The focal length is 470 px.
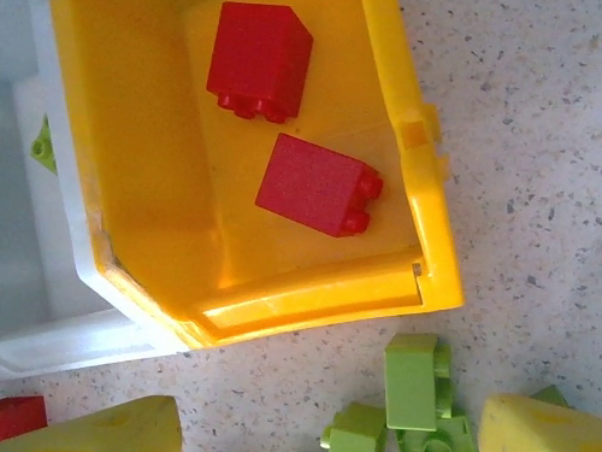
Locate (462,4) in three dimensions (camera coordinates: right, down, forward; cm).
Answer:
(7.0, -9.6, 20.4)

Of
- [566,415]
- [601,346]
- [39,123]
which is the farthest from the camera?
[39,123]

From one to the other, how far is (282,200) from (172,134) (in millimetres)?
64

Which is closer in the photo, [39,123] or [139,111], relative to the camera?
[139,111]

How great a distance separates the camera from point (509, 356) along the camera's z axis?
19.4 cm

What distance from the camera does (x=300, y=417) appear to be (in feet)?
0.74

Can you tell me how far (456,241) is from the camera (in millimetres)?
203

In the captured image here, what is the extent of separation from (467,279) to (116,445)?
16.5 centimetres

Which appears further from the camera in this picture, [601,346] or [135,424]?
[601,346]

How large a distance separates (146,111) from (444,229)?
13.5 cm

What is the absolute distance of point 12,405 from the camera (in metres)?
0.27

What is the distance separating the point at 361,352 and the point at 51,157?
0.19 metres

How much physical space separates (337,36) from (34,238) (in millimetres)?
205

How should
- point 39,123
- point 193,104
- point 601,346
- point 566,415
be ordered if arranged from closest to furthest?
point 566,415
point 601,346
point 193,104
point 39,123

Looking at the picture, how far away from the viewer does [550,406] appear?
80 mm

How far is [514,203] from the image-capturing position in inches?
7.67

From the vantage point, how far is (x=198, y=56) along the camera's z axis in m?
0.24

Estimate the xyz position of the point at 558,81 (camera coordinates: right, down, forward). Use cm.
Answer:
(10.6, -5.9, 19.0)

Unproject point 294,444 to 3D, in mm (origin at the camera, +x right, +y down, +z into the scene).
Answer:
(-3, 107, 227)

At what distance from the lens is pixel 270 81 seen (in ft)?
0.65

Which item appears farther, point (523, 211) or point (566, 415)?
point (523, 211)

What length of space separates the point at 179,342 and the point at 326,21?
0.16m

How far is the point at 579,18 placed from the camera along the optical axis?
188 mm
